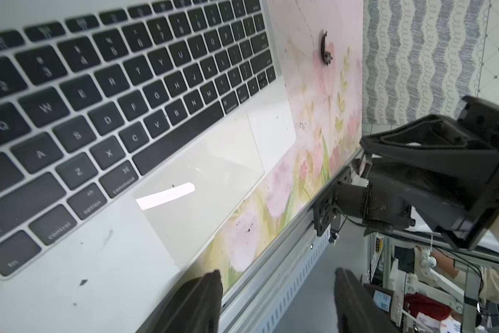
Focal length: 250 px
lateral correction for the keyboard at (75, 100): left by 4.7 inches
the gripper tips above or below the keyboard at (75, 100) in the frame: below
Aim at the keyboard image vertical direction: up
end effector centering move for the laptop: left by 4.3 inches, then up by 1.0 inches
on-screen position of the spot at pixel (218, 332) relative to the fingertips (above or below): below
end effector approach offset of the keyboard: 3.0 inches
